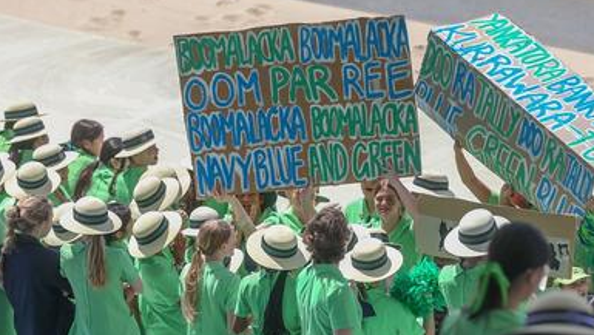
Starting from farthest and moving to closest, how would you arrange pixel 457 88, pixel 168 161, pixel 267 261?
1. pixel 168 161
2. pixel 457 88
3. pixel 267 261

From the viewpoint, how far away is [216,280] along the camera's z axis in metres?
16.2

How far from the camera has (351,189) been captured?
2732 centimetres

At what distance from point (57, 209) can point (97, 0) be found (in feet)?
57.2

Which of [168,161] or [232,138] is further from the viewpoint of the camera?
[168,161]

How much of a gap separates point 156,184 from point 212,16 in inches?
615

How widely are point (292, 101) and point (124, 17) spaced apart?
53.7ft

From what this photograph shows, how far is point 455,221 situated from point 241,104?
223cm

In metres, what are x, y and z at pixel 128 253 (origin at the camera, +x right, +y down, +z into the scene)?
(-0.89, 0.46, 16.85)

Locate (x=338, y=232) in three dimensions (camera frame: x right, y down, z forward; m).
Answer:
(0.19, 0.30, 14.75)

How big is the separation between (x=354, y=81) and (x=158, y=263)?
1757 millimetres

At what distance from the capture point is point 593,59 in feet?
103

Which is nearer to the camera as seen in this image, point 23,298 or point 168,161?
point 23,298

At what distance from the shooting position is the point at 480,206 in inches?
638

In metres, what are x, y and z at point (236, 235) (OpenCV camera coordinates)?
(-0.32, 0.36, 16.85)

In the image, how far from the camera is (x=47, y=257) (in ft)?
55.2

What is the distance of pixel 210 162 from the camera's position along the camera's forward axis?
59.1ft

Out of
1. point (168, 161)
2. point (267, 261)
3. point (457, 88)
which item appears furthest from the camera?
point (168, 161)

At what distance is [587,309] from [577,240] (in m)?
8.41

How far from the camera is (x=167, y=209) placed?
1855 centimetres

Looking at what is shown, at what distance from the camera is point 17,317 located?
17223 millimetres

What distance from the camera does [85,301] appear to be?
16.9m
